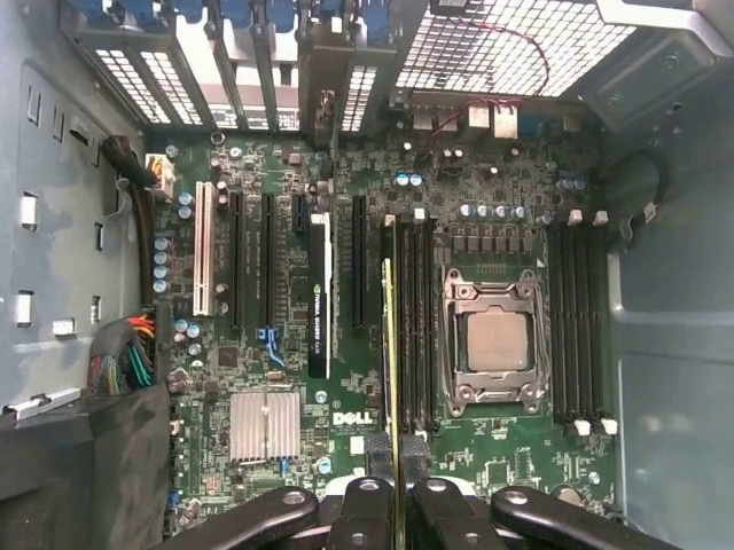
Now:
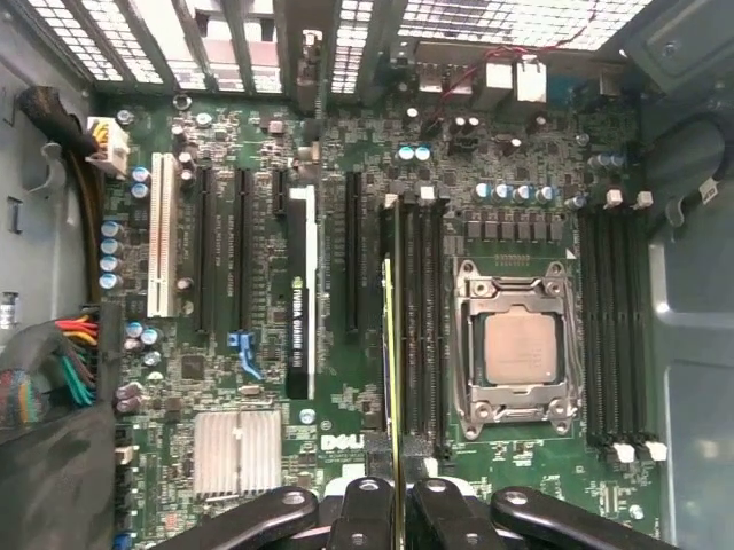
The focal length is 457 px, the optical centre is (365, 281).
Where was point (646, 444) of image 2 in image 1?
[601, 420]
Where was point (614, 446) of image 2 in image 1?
[574, 422]
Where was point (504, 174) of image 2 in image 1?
[484, 196]
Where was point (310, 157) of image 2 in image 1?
[326, 190]
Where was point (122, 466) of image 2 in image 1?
[172, 436]
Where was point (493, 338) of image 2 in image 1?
[474, 333]
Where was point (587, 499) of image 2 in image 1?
[554, 467]
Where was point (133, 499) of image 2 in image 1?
[180, 463]
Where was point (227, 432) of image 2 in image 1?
[256, 409]
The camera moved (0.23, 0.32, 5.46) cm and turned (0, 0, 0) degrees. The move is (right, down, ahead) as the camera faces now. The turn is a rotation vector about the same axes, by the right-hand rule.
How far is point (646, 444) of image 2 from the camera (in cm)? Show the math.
In image 1: (601, 420)
Lens distortion: small
With the camera's turn undone = (601, 420) rotated by (0, 0, 0) degrees = (601, 420)
Parallax in x = 601 - 646 = -45 px
Pixels from centre = 601 - 365 = 236 px
Depth = (focal length * move right - pixels from centre * move ahead) / parallax = (457 * 0.23 - 236 * 5.46) / (-45) = (105.11 - 1288.56) / (-45) = -1183.45 / (-45) = 26.3 cm
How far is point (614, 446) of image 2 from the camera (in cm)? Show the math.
In image 1: (574, 422)
Lens distortion: small
With the camera's turn undone = (574, 422) rotated by (0, 0, 0) degrees = (574, 422)
Parallax in x = 574 - 614 = -40 px
Pixels from centre = 574 - 365 = 209 px
Depth = (focal length * move right - pixels from centre * move ahead) / parallax = (457 * 0.23 - 209 * 5.46) / (-40) = (105.11 - 1141.14) / (-40) = -1036.03 / (-40) = 25.9 cm
